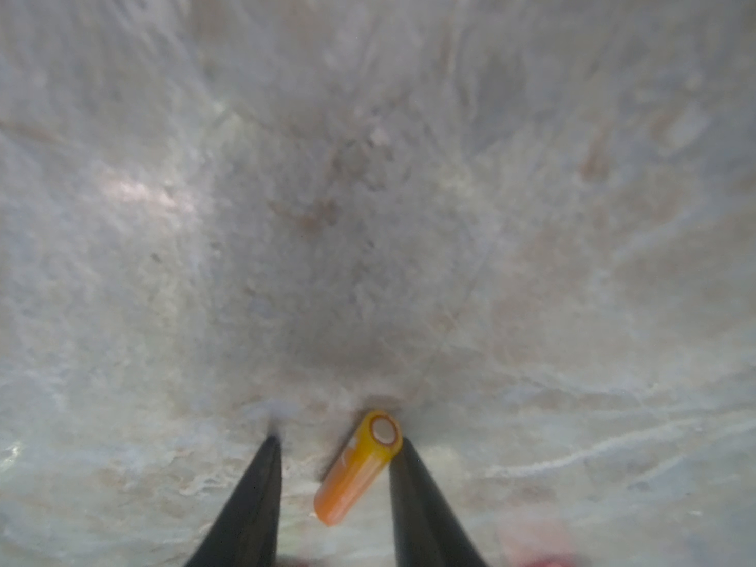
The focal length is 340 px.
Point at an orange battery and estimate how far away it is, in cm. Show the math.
Pixel: (374, 443)
Endpoints: (340, 455), (372, 481)
Span in the image = sqrt((372 - 340)**2 + (481 - 455)**2) = 41 px
Actual span ~ 1.0 cm
Depth = focal length * actual span / span in the image = 340 * 1.0 / 41 = 8.3 cm
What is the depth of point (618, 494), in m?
0.125
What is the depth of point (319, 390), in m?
0.082
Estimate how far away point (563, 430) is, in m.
0.097
